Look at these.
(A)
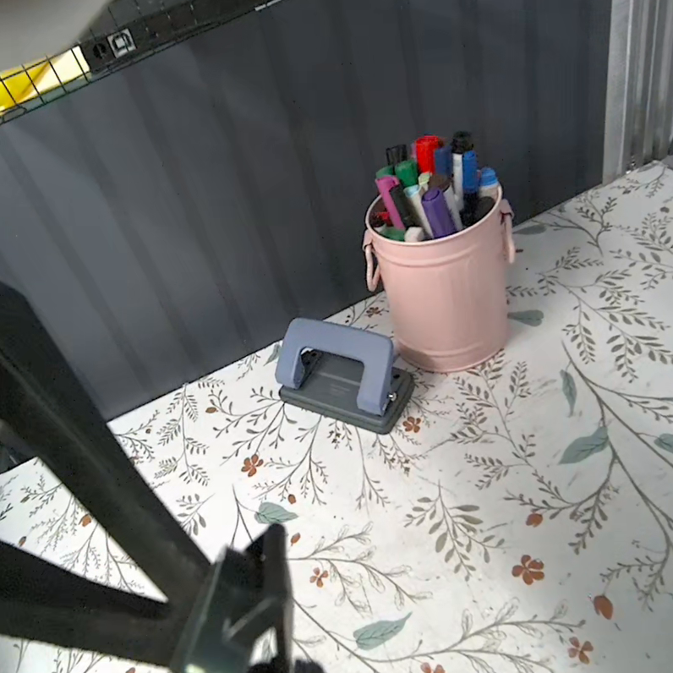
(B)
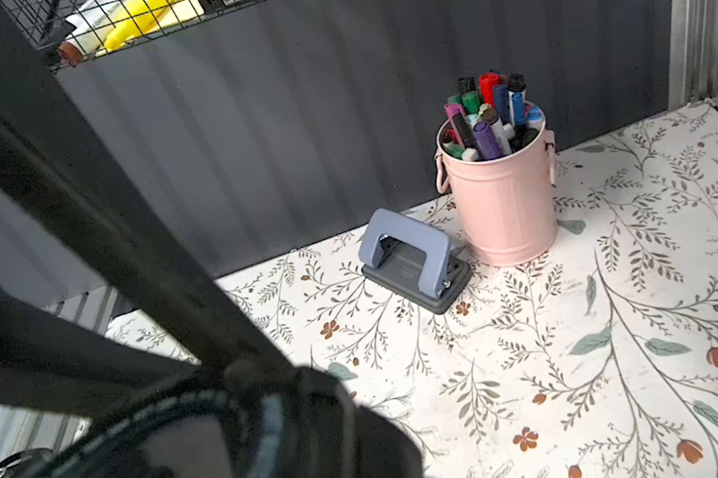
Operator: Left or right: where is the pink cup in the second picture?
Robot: right
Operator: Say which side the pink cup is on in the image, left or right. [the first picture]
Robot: right
